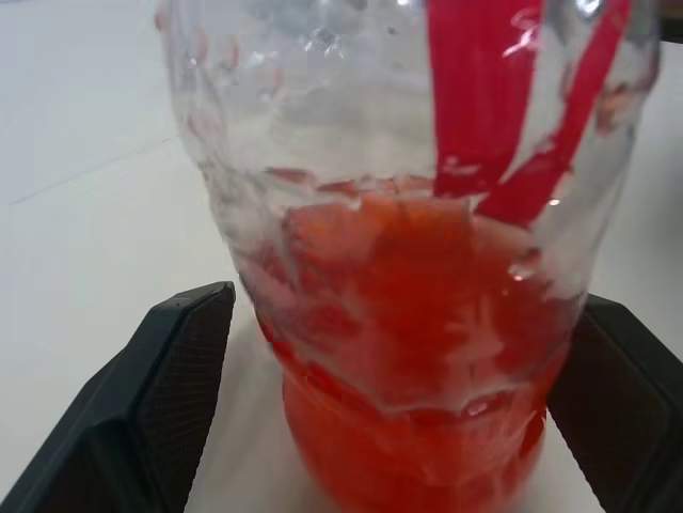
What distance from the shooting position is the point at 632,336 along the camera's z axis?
0.228ft

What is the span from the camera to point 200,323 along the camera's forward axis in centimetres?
7.9

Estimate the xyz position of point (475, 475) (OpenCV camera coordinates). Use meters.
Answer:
(0.023, 0.038, 0.072)

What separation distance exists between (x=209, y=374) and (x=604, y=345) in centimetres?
7.1

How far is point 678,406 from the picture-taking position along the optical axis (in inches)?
2.27

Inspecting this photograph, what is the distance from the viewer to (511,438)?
75 mm

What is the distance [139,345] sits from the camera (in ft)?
0.219

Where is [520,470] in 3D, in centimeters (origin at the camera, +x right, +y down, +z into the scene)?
(3.5, 4.2, 8.2)

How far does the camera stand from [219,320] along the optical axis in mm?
89

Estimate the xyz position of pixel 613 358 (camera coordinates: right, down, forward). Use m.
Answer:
(0.044, 0.016, 0.068)

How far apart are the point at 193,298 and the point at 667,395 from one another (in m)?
0.079

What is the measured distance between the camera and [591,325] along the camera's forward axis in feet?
0.240

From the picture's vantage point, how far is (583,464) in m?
0.072

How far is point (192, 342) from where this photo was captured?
0.074 m
